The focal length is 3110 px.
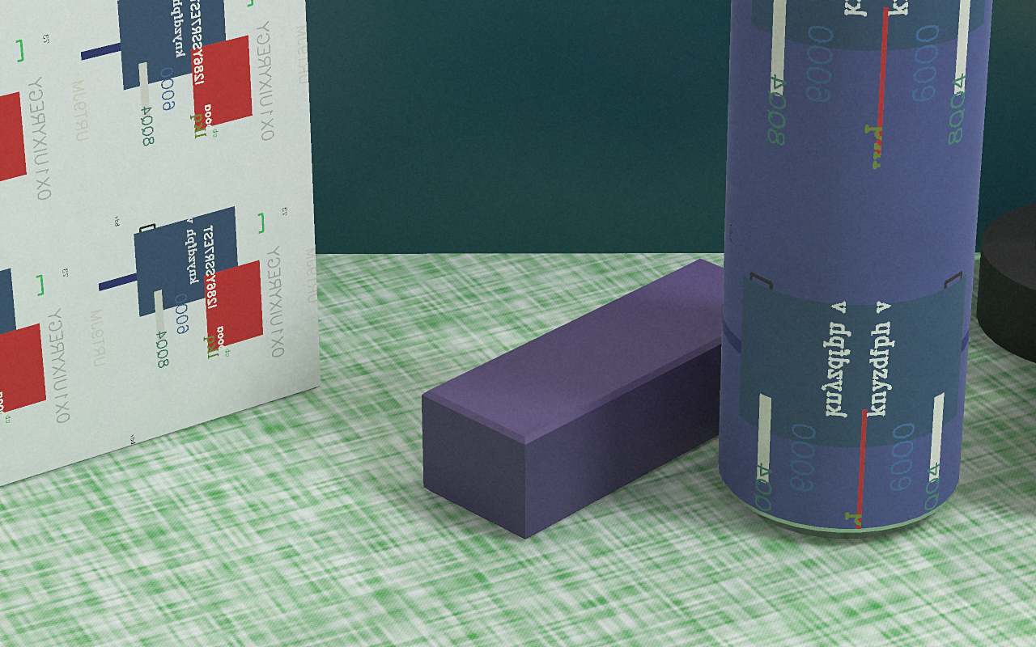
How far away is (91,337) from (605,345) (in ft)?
0.375

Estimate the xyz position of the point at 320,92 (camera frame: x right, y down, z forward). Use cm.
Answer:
(-4.9, -5.7, 77.2)

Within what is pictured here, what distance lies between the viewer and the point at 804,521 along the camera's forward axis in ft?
2.180

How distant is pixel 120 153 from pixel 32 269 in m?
0.032

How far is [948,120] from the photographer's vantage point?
0.625 metres

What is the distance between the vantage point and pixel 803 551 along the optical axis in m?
0.665

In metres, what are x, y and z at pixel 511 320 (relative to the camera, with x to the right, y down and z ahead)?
(-0.001, -0.001, 0.760)

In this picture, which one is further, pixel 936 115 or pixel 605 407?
pixel 605 407

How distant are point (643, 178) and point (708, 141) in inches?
0.75

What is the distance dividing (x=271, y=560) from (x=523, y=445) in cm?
5.9

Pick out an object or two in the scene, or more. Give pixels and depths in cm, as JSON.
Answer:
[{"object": "block", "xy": [581, 405], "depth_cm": 67.0}]

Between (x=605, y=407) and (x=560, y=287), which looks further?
(x=560, y=287)

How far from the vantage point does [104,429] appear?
0.699 m

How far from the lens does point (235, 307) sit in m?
0.707

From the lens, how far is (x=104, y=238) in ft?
2.229

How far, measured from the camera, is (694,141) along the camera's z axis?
77.8cm

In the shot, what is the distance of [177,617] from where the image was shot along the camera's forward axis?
2.111 ft

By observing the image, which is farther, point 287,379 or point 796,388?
point 287,379
